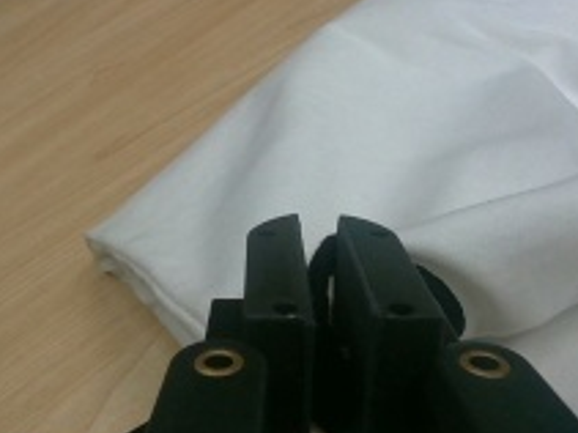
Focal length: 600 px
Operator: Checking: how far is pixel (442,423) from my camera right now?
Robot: Approximately 0.068 metres.
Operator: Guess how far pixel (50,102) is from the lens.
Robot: Somewhere near 0.292 metres.
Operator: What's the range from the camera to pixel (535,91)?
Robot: Approximately 0.196 metres.
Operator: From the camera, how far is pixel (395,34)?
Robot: I'd estimate 0.224 metres.
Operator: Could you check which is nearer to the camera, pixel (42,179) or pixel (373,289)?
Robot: Pixel (373,289) is closer.
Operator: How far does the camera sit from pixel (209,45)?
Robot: Maybe 0.301 metres.
